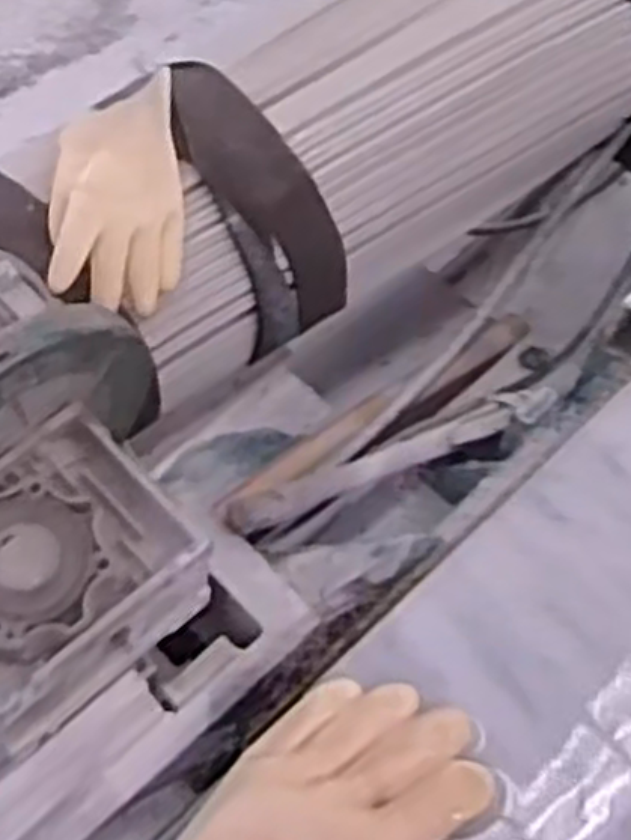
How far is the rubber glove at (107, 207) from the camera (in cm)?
95.3
